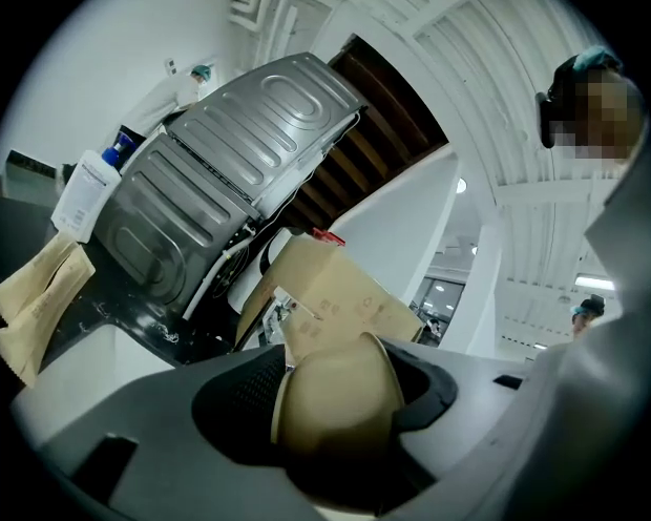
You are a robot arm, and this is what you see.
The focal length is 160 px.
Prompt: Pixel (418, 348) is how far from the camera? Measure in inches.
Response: 3.1 inches.

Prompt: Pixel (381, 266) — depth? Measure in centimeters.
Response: 105.3 centimeters.

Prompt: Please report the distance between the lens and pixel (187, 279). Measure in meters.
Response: 0.435 meters.

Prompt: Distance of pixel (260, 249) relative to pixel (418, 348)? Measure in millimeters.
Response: 1470 millimeters.

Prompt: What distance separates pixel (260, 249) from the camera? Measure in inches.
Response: 54.8 inches.

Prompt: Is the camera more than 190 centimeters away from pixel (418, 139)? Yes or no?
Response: No.

